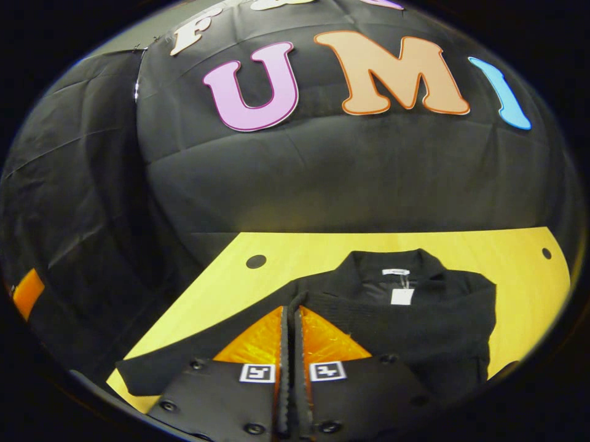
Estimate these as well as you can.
which one closer to camera, the spot at pixel (165, 242) or the spot at pixel (421, 185)?
A) the spot at pixel (165, 242)
B) the spot at pixel (421, 185)
=> B
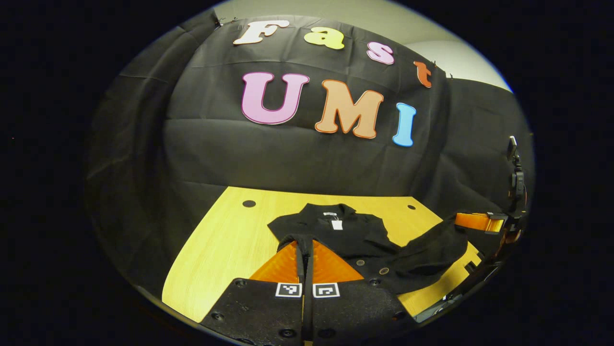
which one closer to camera, the spot at pixel (237, 271) or the spot at pixel (250, 242)?
A) the spot at pixel (237, 271)
B) the spot at pixel (250, 242)
=> A
